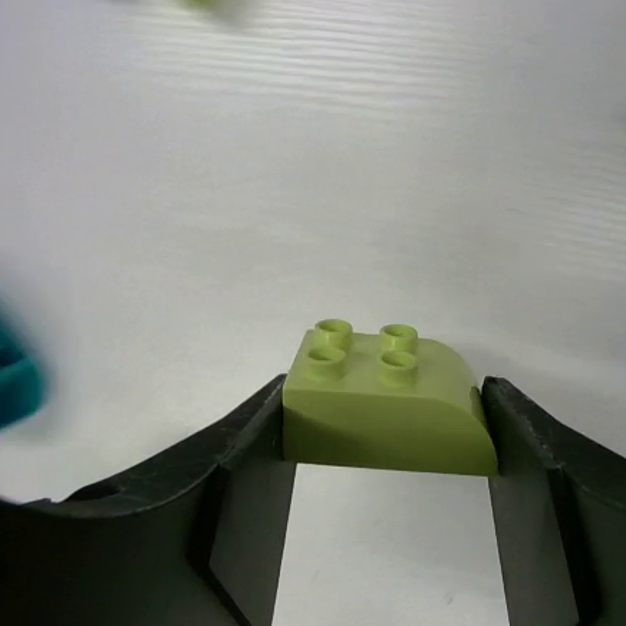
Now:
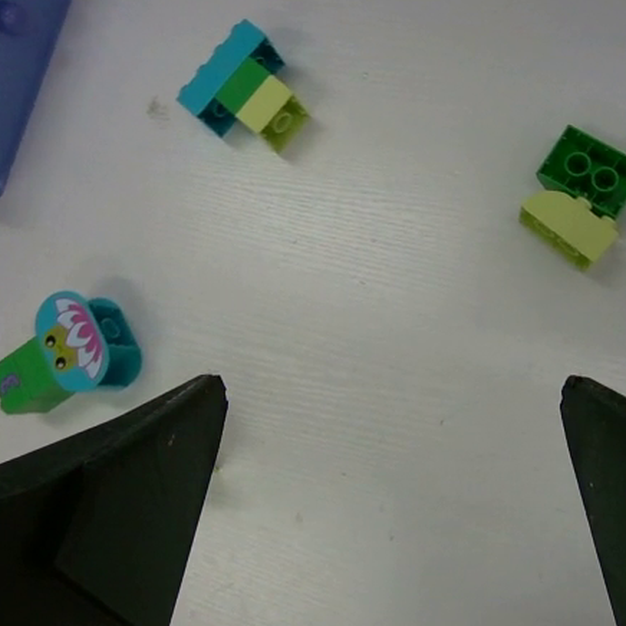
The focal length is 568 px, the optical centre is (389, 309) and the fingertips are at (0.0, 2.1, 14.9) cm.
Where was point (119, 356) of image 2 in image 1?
[7, 382]
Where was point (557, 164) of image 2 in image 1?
out of view
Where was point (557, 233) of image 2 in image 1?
out of view
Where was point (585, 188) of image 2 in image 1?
out of view
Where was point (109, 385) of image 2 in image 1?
[6, 424]
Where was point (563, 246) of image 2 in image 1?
out of view
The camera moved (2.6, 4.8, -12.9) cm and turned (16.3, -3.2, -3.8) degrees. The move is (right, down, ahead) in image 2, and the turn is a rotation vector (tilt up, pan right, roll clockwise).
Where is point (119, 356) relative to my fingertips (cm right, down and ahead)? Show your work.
In image 1: (7, 382)
Lens distortion: small
With the camera's turn undone = (7, 382) rotated by (-16.3, 3.2, 3.8) degrees = (16, 525)
Shift in y = 525 - 356 = 169 px
Pixels from centre = 525 - 309 = 216 px
Depth = (focal length · move down - pixels from centre · move ahead) / shift = (568 · 4.8 - 216 · (-12.9)) / 169 = (2726.4 - (-2786.4)) / 169 = 5512.8 / 169 = 32.6 cm
Right of the camera ≈ -15.7 cm
Down from the camera ≈ 2.8 cm
Offset = (right, down, depth) - fingertips = (-15.7, 2.8, 32.6) - (0.0, 2.1, 14.9) = (-15.7, 0.7, 17.7) cm
Between the fingers? no
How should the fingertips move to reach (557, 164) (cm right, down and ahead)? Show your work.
In image 1: out of view, so can't triangulate
Depth ≈ 29.9 cm
Right of the camera = (x - centre x) · depth / focal length = (557 - 389) · 29.9 / 568 = 8.8 cm
Down from the camera = (y - centre y) · depth / focal length = (164 - 309) · 29.9 / 568 = -7.6 cm
Offset = (right, down, depth) - fingertips = (8.8, -7.6, 29.9) - (0.0, 2.1, 14.9) = (8.8, -9.7, 15.0) cm
Between the fingers? no
